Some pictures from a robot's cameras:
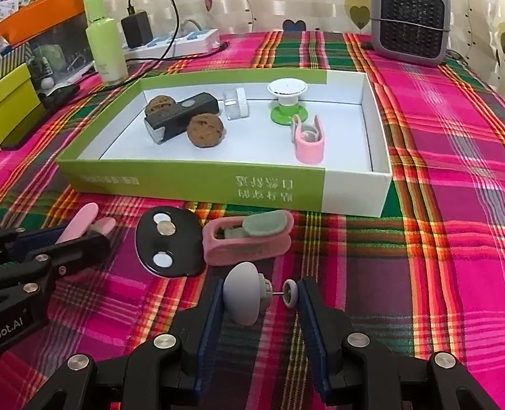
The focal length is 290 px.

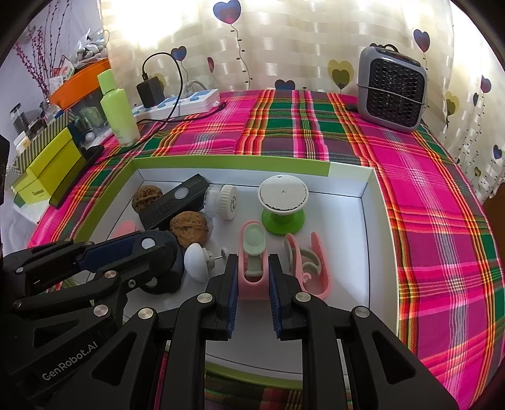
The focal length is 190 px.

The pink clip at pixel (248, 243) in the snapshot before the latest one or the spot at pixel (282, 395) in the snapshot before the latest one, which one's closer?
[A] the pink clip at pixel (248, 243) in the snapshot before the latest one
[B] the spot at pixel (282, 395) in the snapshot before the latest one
[B] the spot at pixel (282, 395) in the snapshot before the latest one
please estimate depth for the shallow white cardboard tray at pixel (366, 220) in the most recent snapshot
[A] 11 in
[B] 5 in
[B] 5 in
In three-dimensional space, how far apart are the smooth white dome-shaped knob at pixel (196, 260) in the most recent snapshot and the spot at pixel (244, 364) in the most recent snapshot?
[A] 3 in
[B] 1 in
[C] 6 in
[A] 3 in
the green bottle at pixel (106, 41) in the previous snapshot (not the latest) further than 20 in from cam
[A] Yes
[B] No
[B] No
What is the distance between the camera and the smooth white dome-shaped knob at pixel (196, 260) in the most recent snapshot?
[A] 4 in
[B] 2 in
[A] 4 in
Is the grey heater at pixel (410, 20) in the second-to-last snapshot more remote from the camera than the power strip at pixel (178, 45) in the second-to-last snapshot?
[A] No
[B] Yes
[A] No
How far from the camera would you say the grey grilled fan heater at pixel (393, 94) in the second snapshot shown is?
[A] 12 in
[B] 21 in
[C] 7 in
[C] 7 in
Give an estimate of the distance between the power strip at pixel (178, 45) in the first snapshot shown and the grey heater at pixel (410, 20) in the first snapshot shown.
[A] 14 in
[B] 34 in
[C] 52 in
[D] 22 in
[A] 14 in
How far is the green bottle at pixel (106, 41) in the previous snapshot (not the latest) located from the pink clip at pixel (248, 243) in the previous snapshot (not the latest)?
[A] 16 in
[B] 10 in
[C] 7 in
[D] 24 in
[A] 16 in
